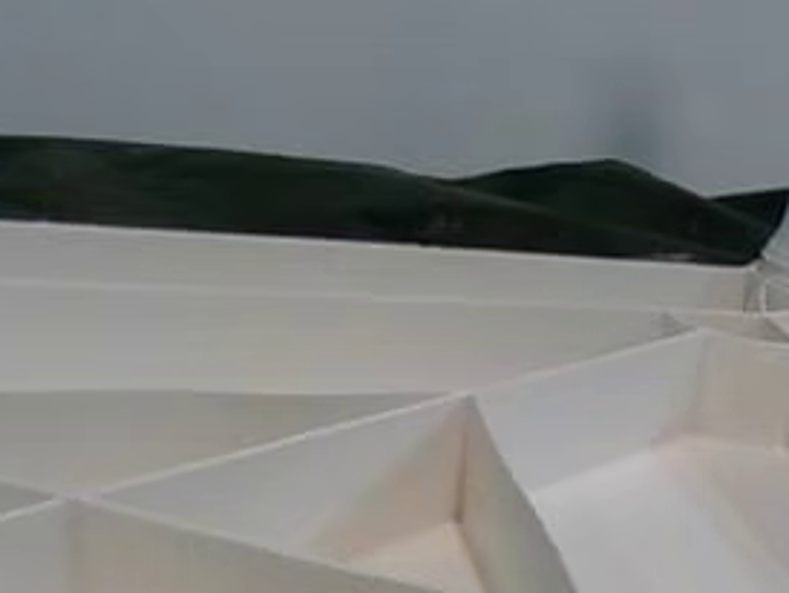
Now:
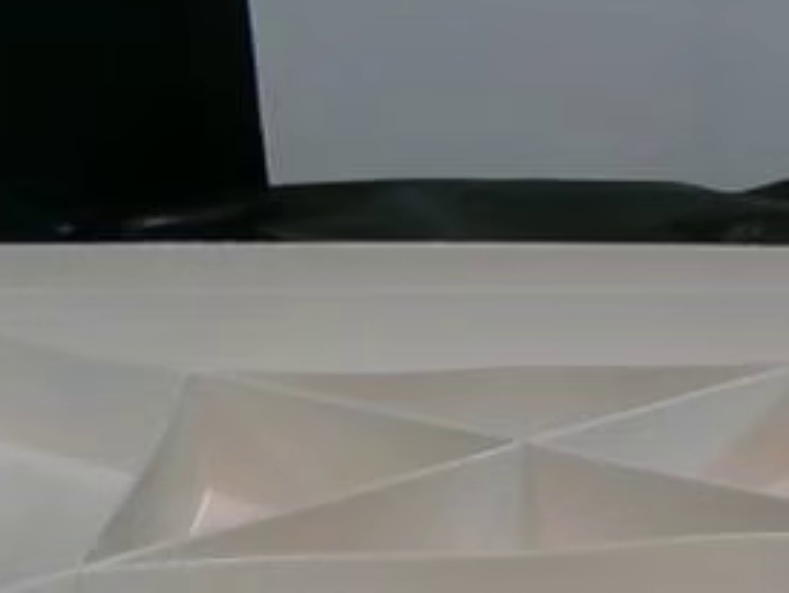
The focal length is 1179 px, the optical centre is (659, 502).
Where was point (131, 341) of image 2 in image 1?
out of view
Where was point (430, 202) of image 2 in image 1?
[77, 169]
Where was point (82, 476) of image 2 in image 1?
out of view
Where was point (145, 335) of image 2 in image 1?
out of view
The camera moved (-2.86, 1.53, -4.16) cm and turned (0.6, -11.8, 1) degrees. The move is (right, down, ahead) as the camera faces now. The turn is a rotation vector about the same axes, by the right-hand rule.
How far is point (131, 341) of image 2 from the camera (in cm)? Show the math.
In image 1: out of view, so can't triangulate
Depth by eye ≈ 33.6 cm
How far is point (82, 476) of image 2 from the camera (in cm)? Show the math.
In image 1: out of view, so can't triangulate
Depth by eye ≈ 29.5 cm
